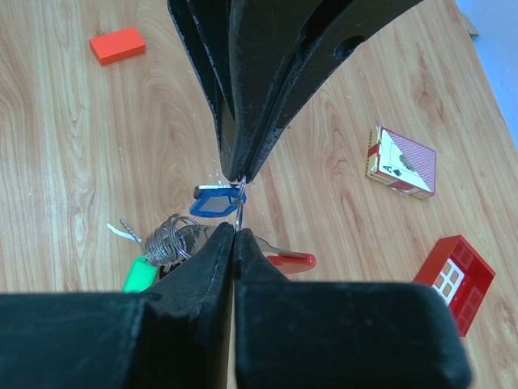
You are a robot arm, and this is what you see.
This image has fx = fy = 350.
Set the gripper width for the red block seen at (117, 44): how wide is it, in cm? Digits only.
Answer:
3.0
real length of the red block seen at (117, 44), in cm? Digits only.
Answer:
5.2
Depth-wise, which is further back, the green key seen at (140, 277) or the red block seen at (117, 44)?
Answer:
red block
